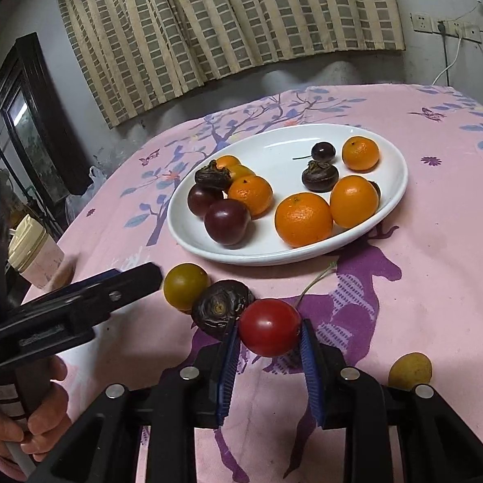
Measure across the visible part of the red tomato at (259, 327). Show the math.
Physical span: about 3.0 cm
Endpoints: (238, 327), (300, 327)
Span in the image = 300 - 238 = 62 px
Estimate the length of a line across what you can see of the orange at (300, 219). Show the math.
Physical span: about 4.3 cm
Endpoints: (275, 226), (330, 212)
Span in the image = sqrt((330 - 275)^2 + (226 - 212)^2) = 57 px
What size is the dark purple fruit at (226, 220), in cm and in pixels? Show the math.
Physical span: about 3.9 cm
Endpoints: (216, 241), (237, 200)
Span in the image = sqrt((237 - 216)^2 + (241 - 200)^2) = 46 px
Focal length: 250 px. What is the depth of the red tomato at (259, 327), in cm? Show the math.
Distance = focal length * physical span / span in the image = 250 * 3.0 / 62 = 12.1 cm
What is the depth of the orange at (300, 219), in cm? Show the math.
Distance = focal length * physical span / span in the image = 250 * 4.3 / 57 = 18.9 cm
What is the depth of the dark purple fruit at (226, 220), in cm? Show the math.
Distance = focal length * physical span / span in the image = 250 * 3.9 / 46 = 21.2 cm
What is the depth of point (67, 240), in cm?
39.7
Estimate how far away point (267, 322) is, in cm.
11.2
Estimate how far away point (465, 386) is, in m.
0.102
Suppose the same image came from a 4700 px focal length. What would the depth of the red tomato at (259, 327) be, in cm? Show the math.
Distance = focal length * physical span / span in the image = 4700 * 3.0 / 62 = 227.4 cm
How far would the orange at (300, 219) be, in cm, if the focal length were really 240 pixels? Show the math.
Distance = focal length * physical span / span in the image = 240 * 4.3 / 57 = 18.1 cm
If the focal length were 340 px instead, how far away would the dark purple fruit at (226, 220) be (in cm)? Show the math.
Distance = focal length * physical span / span in the image = 340 * 3.9 / 46 = 28.8 cm
